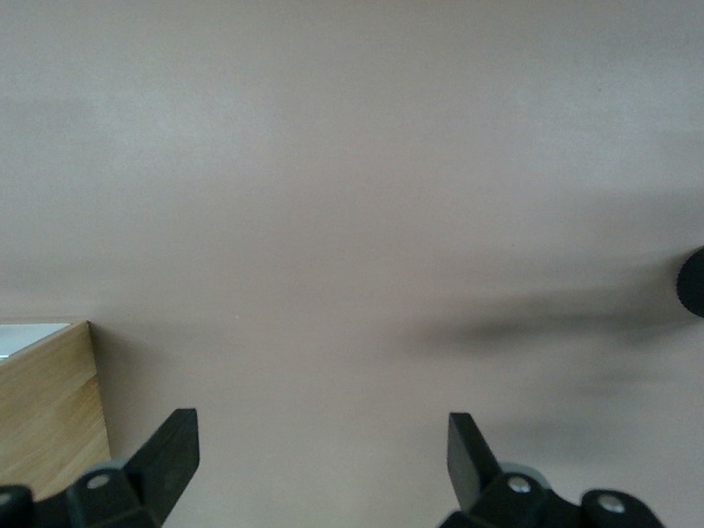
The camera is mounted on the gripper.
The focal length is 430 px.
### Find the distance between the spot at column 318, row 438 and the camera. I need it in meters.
About 0.577 m from the camera.

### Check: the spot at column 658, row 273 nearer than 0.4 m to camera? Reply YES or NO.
NO

